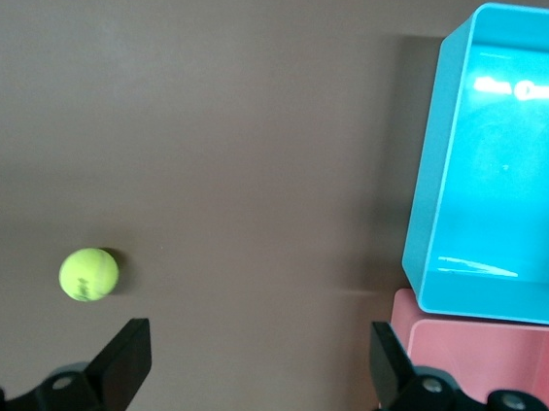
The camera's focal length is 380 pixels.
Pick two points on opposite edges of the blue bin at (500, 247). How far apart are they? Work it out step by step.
True size ≈ 32.1 cm
Opposite edges: (497, 318), (528, 7)
Size in the image = √((528 − 497)² + (318 − 7)²) = 313 px
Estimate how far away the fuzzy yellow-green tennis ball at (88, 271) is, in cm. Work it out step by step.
True size ≈ 6.5 cm
Opposite edges: (88, 248), (88, 300)
Size in the image = 300 − 248 = 52 px
Distance from the camera = focal length × true size ÷ size in the image = 380 × 6.5 ÷ 52 = 47.5 cm
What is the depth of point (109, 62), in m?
0.46
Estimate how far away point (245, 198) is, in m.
0.49
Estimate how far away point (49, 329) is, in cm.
52.3
